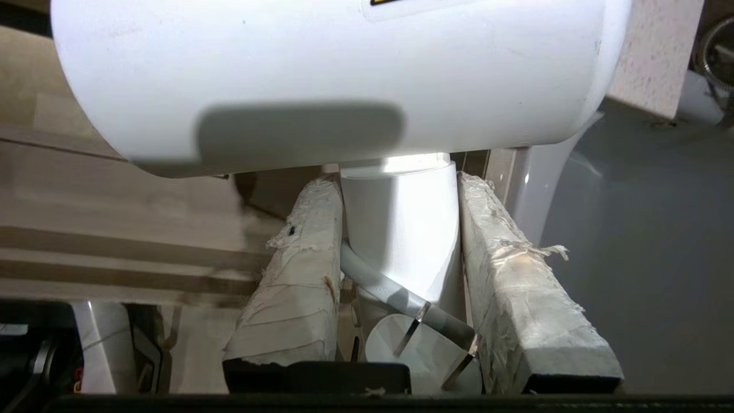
range to pixel (680, 62) (centimeters) ... 31.6
